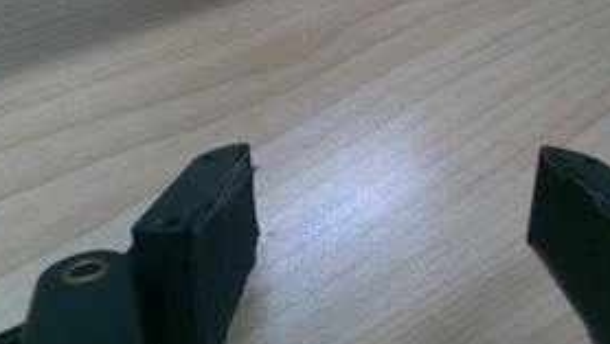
1. closer one? the point at (97, 141) / the point at (472, 29)
point at (97, 141)
2. I'd like to know the distance between the point at (97, 141) and the point at (472, 29). Report lengths in mm. Just the number.
131
3. What's the distance between the point at (580, 299) and the point at (481, 338) in mm? Just the number.
45
4. Report the depth difference of the point at (312, 329) with respect to the point at (580, 299). Report lengths in mm. Just the number.
39
5. Determine whether the point at (262, 165) or the point at (220, 174) is closer to the camera.
point at (220, 174)
6. What's the z-distance of the point at (481, 338) from the camera in mm? Just the number.
120
7. Between the point at (312, 329) and the point at (220, 174), what's the distance in mm? Just the number.
52
